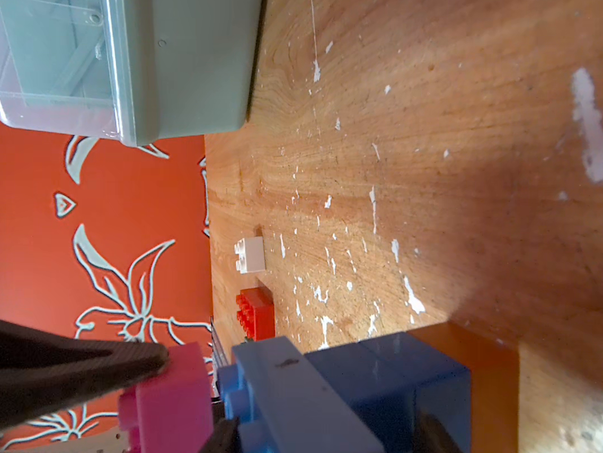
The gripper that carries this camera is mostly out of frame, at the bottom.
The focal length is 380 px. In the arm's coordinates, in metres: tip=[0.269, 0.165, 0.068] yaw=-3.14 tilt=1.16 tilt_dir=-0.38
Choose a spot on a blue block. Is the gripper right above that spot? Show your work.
Blue block: at (408, 384)
Spot straight below the gripper: (456, 399)
Gap right in the picture ≈ 0.002 m
Gap up in the picture ≈ 0.010 m
Picture right, in the arm's axes = (cos(yaw), sin(yaw)) = (cos(-3.14), sin(-3.14)) = (-1.000, -0.002)
Picture up, in the arm's axes = (-sin(yaw), cos(yaw)) = (0.002, -1.000)
Move = gap right * picture right + gap up * picture up = 0.002 * (-1.000, -0.002) + 0.010 * (0.002, -1.000) = (-0.002, -0.010) m
Goal = tip + move = (0.269, 0.165) + (-0.002, -0.010) = (0.267, 0.155) m
Distance to move = sqrt((-0.002)^2 + (-0.010)^2) = 0.010 m
Lined up (within 0.02 m)? 0.010 < 0.02, so yes
